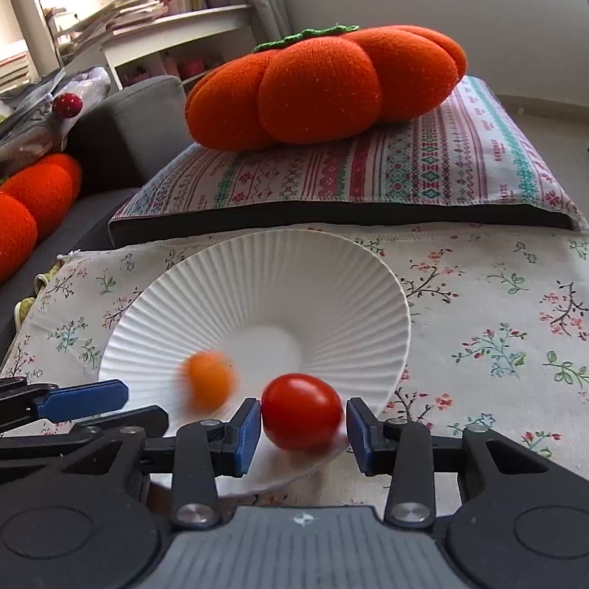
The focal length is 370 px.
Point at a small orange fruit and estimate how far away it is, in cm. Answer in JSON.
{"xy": [208, 379], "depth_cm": 21.6}
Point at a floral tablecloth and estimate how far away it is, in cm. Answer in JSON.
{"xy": [550, 331], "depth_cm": 21.9}
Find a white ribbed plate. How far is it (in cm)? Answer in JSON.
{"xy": [305, 278], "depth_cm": 27.6}
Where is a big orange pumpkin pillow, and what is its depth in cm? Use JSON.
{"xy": [330, 87], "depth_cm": 27.9}
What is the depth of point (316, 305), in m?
0.26
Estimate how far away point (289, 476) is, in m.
0.15
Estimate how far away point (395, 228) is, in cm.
32.5
